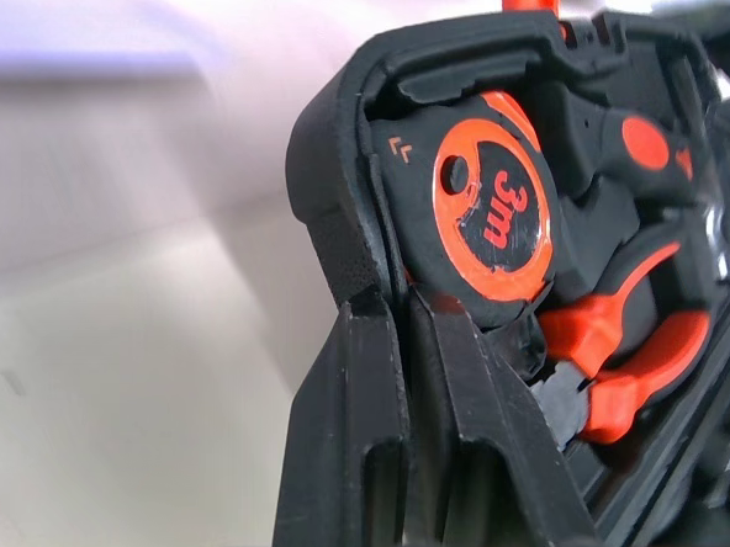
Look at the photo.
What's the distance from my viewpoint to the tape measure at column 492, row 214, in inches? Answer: 4.6 in
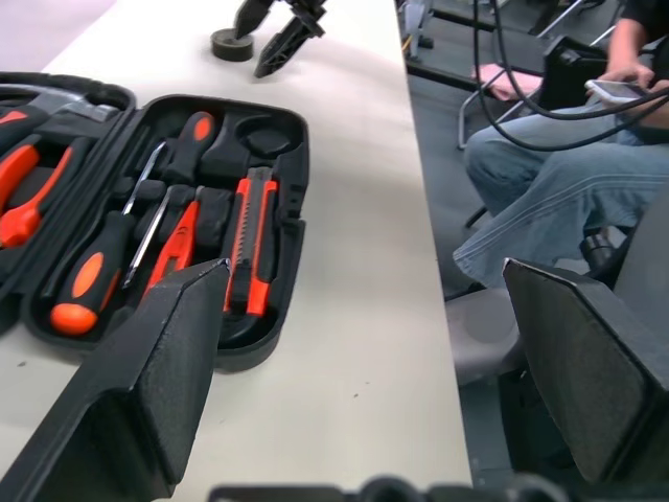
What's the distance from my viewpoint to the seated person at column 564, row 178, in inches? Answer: 31.0 in
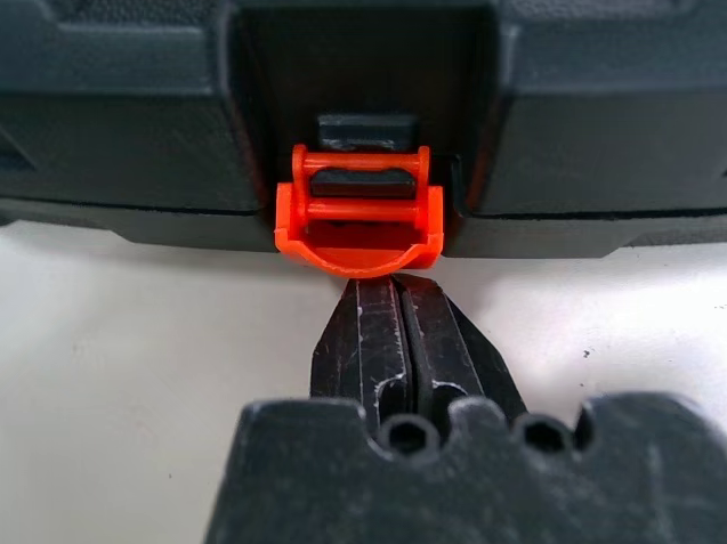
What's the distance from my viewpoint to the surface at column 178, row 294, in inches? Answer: 4.2 in
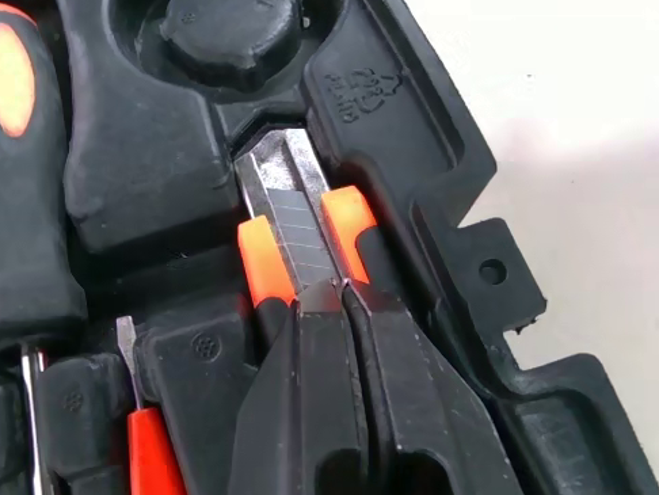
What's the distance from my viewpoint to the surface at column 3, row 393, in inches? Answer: 3.7 in
